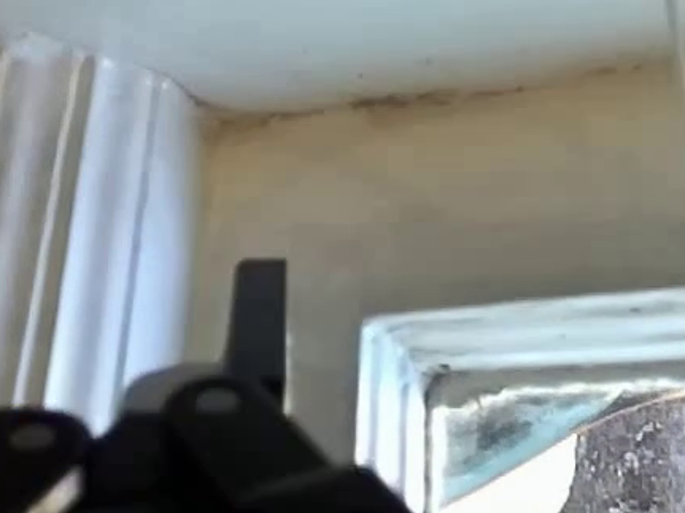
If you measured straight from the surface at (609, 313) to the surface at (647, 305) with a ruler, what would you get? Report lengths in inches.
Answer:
Roughly 0.3 in
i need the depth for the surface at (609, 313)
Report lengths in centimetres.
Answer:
Roughly 22.5 cm
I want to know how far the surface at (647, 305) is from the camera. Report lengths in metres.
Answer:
Roughly 0.221 m
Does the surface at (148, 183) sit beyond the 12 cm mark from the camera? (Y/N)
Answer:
Y
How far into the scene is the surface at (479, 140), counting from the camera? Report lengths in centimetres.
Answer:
Roughly 24.2 cm
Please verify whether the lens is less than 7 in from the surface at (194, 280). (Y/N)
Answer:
N
